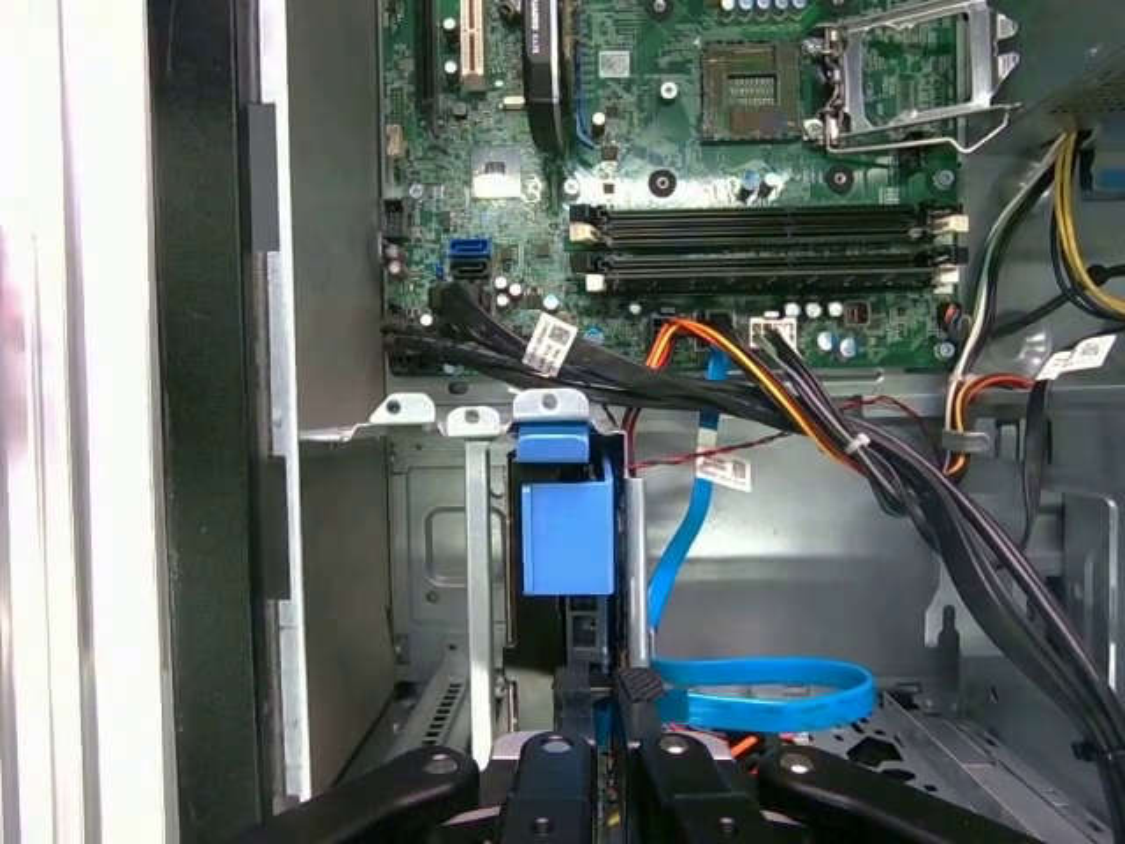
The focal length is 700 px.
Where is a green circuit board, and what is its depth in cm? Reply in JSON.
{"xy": [470, 176], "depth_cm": 30.0}
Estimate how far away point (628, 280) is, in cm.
27.5
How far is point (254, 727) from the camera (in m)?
0.149
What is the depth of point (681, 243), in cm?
28.9
